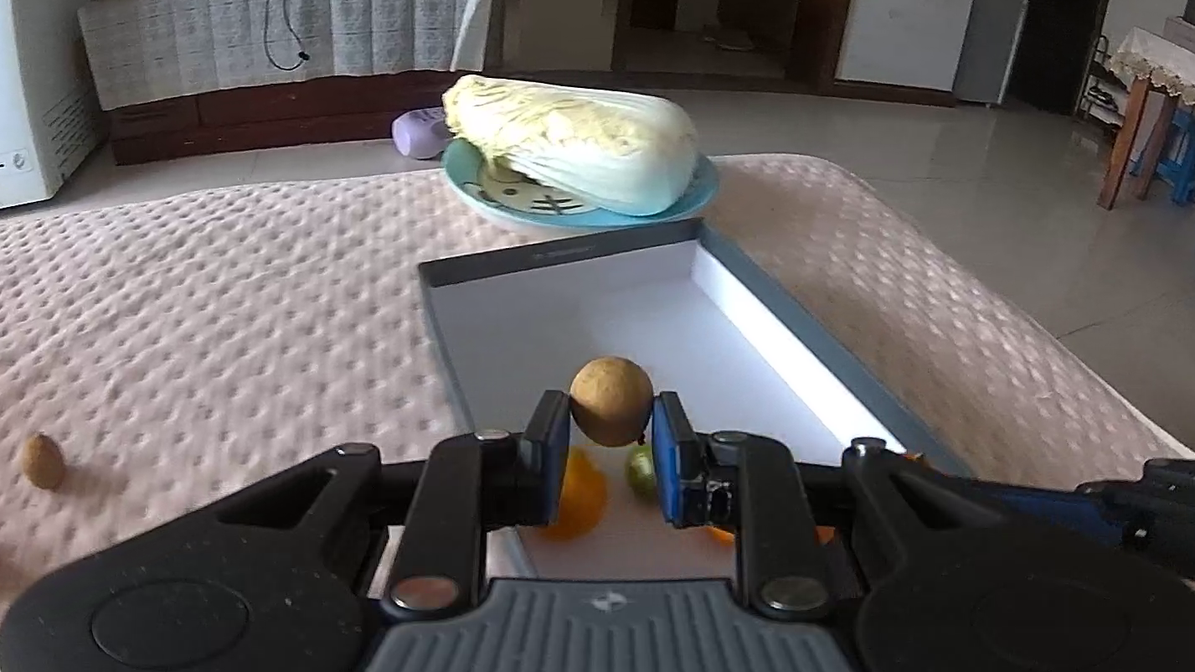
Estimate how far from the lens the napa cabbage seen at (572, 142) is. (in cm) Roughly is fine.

I'd say 42 cm.

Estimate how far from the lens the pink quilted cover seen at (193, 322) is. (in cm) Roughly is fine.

I'd say 31 cm.

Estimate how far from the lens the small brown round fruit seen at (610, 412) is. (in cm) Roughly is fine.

I'd say 15 cm.

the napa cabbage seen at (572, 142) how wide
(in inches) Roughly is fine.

3 in wide.

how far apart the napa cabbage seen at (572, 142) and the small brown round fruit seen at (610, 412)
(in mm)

I'd say 300 mm.

